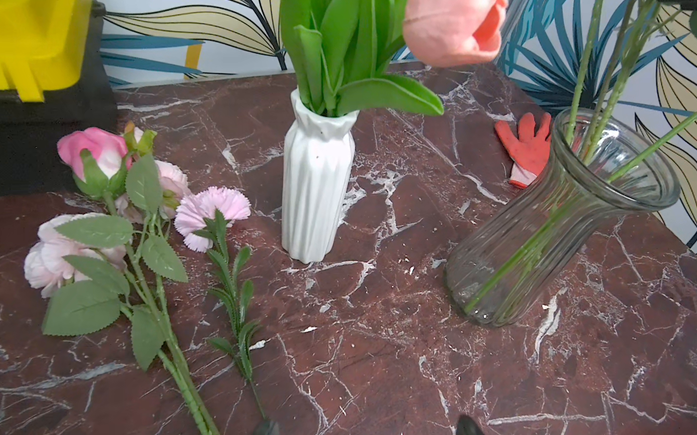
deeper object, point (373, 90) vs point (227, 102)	point (227, 102)
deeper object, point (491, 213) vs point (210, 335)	point (491, 213)
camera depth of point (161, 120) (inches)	18.9
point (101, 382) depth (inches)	11.3
